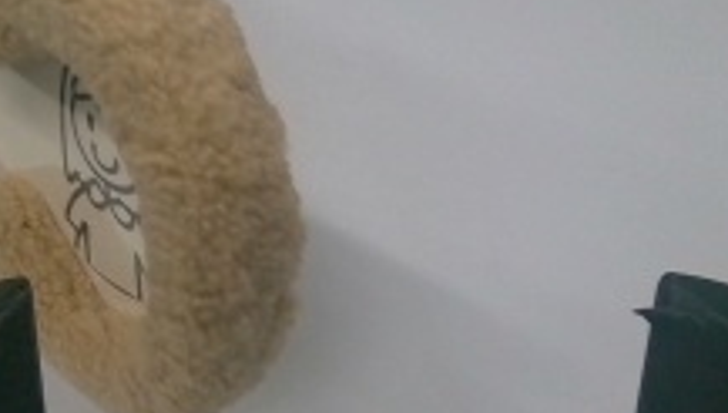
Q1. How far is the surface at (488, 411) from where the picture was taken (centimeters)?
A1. 21.3 centimeters

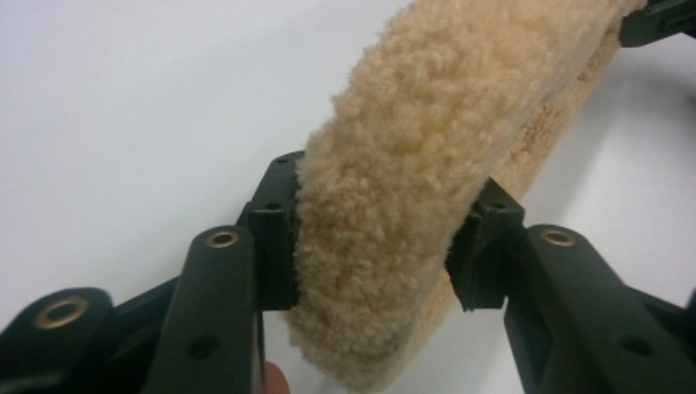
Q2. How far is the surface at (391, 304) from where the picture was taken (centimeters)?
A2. 8.5 centimeters

